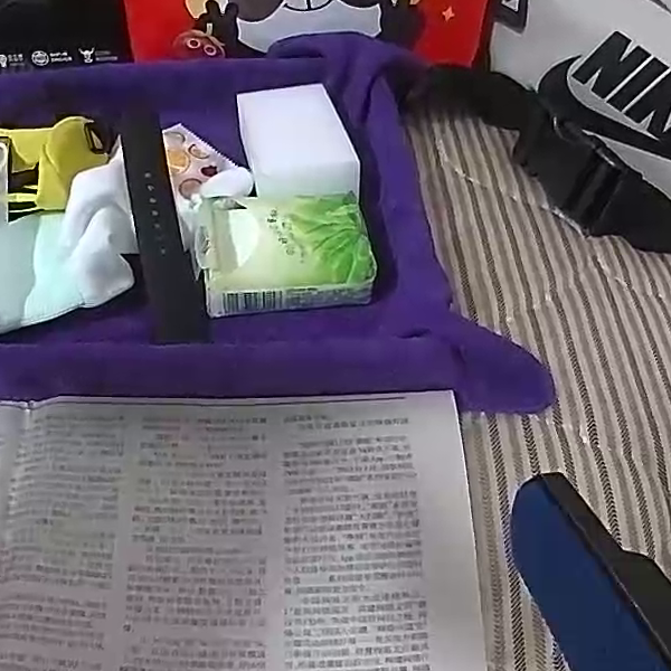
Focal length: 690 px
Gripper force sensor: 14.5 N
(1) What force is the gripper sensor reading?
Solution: 14.5 N
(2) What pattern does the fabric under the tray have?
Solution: It has dark and light stripes.
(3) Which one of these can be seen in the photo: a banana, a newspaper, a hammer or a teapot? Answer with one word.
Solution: Newspaper
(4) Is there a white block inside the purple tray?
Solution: Yes, there is.
(5) Test: the white sponge block at (295, 140) width greater than 100 millimetres? Return JSON.
Solution: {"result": false}
